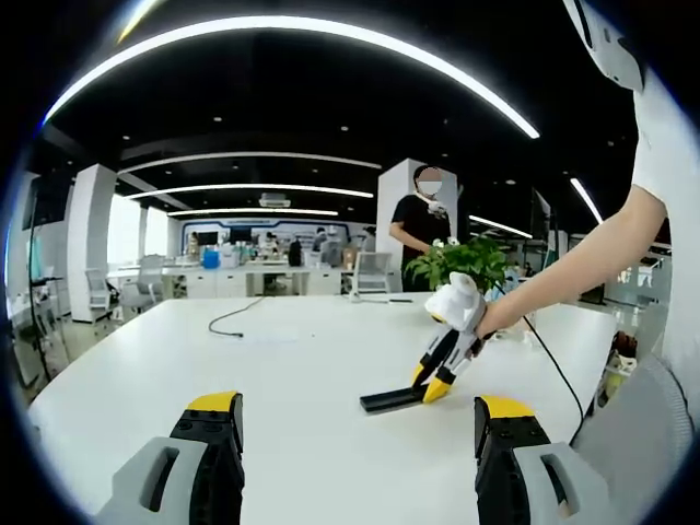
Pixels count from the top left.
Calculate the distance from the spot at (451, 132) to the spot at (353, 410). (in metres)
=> Around 3.13 m.
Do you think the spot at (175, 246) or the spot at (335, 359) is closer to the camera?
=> The spot at (335, 359).
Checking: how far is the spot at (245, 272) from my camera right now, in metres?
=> Around 2.38 m.
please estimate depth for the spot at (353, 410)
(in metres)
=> Around 0.31 m.
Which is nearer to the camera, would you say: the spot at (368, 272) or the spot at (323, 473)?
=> The spot at (323, 473).
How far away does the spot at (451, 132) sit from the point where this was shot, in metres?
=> Around 2.33 m.
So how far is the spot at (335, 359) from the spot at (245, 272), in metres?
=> Around 2.30 m.
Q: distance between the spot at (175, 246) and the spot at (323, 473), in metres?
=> Around 6.37 m.
